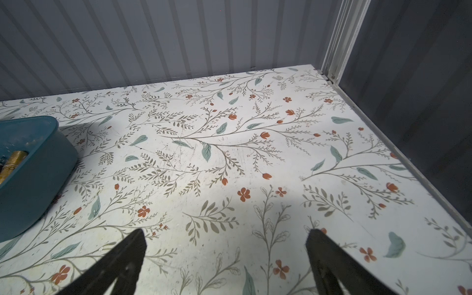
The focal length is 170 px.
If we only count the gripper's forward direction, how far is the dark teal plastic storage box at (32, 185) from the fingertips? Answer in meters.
0.092 meters

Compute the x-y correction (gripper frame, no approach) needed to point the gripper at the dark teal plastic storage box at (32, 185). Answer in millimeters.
Left: 238 millimeters, down: 43 millimeters

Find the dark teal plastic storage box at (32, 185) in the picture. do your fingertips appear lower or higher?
Lower

